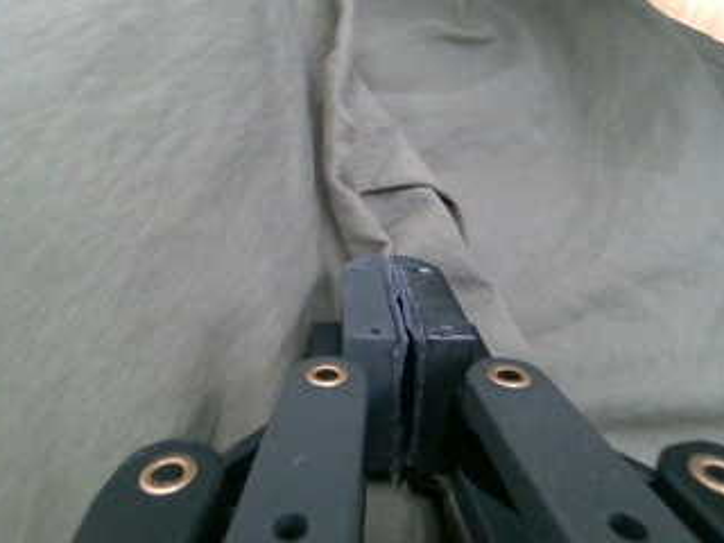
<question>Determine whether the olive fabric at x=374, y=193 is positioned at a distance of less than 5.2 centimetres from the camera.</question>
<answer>No</answer>
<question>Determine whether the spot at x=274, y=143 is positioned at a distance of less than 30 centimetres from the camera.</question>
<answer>Yes</answer>
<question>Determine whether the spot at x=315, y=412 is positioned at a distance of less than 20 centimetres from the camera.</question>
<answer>Yes</answer>
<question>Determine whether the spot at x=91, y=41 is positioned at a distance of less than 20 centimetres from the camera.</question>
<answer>Yes</answer>
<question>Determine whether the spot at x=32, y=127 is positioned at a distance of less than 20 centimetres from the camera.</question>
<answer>Yes</answer>
